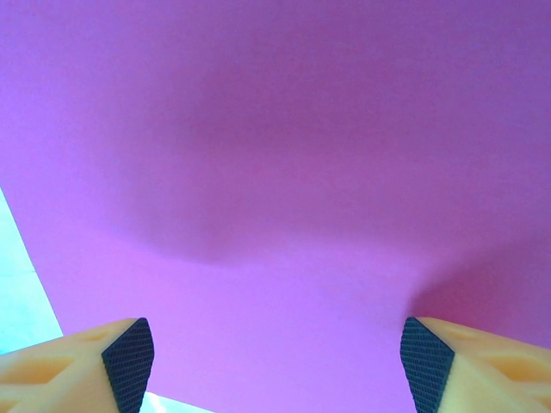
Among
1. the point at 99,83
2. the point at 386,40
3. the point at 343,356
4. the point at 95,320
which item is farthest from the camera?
the point at 95,320

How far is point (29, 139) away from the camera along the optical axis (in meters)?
0.103

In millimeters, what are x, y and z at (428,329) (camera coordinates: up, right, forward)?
(-29, 37, 80)

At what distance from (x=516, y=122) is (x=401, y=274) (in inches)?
1.71

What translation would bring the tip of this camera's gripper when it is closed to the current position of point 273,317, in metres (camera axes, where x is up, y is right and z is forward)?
(0.000, -0.001, 0.016)

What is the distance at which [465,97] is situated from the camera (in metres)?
0.066

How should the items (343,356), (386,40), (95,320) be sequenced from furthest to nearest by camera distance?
(95,320)
(343,356)
(386,40)

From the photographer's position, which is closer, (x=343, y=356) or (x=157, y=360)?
(x=343, y=356)

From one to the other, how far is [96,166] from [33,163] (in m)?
0.025

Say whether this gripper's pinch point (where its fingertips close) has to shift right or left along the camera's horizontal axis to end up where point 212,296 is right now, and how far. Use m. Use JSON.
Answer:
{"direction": "left", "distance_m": 0.021}

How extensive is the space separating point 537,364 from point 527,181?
1.43 inches

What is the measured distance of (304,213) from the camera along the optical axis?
0.088 meters

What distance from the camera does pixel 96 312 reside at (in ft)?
0.446

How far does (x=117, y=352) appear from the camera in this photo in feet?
0.249

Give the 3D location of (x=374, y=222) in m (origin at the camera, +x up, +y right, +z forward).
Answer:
(-0.004, 0.025, 0.084)

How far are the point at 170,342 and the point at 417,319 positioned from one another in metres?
0.093

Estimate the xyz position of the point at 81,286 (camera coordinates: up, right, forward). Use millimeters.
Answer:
(-30, -74, 130)

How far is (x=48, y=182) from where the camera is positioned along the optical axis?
0.359 ft

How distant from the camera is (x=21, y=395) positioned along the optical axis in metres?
0.058

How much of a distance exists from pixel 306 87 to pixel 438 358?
0.067 m

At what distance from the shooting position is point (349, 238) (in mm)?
88

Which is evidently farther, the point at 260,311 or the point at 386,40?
the point at 260,311

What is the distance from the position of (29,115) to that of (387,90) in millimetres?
99

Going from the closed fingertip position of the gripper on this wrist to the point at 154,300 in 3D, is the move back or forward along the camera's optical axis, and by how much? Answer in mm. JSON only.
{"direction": "forward", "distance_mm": 29}

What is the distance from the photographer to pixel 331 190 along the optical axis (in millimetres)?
83

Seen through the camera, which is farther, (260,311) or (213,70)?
(260,311)

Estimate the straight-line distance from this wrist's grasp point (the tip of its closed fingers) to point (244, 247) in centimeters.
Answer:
2.6
